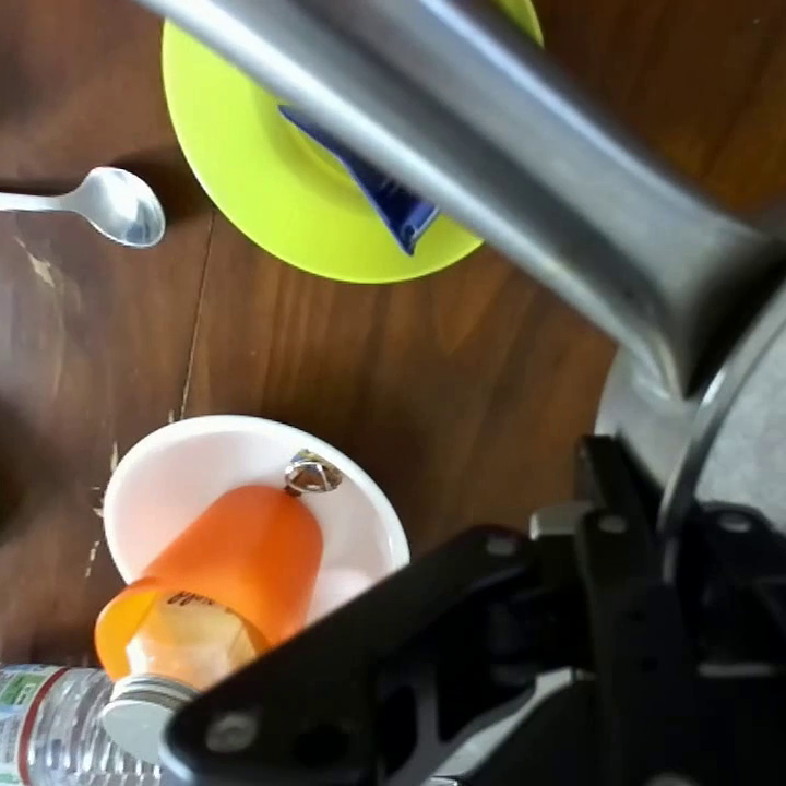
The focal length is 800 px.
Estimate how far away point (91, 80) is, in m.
0.302
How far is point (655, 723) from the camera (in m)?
0.076
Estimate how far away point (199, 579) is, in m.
0.306
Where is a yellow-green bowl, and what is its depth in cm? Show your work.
Position in the image: (281, 187)
Edge pixels: (167, 100), (418, 276)
Apparent size = √((418 - 167)² + (276 - 100)²) = 307 px
Real size ≈ 9.7 cm
Depth = focal length × real size / apparent size = 800 × 9.7 / 307 = 25.3 cm
